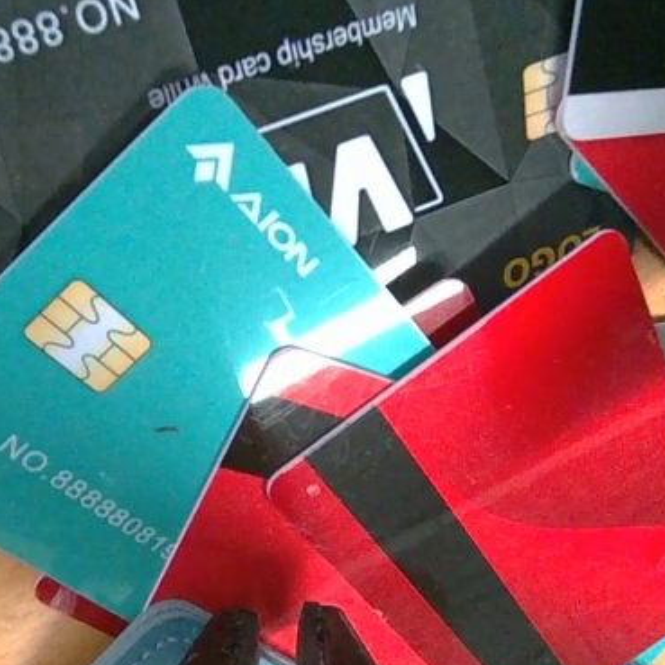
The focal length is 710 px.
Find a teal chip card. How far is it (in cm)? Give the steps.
Location: (65, 420)
Opposite edges: (19, 256), (212, 471)
Apparent size = √((212 - 19)² + (471 - 256)²) = 289 px
True size ≈ 3.3 cm
Distance from the camera = focal length · true size / apparent size = 710 · 3.3 / 289 = 8.1 cm
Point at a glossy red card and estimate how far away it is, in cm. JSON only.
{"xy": [518, 505], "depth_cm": 10.4}
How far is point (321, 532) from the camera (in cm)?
9.5
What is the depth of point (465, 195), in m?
0.082
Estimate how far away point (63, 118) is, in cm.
6.5
